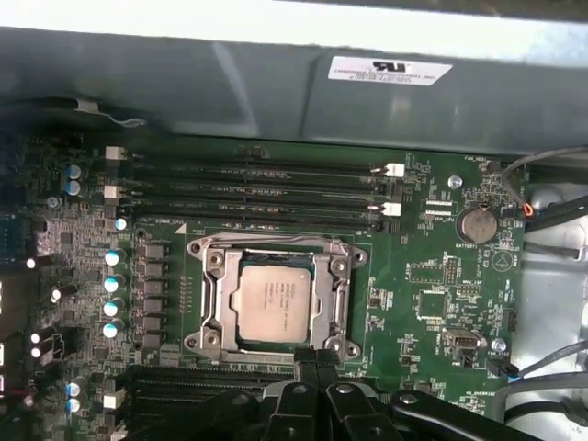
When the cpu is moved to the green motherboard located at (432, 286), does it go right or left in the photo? Right.
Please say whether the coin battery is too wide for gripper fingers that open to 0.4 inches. Yes.
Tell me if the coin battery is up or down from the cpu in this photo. Up.
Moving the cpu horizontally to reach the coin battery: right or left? Right.
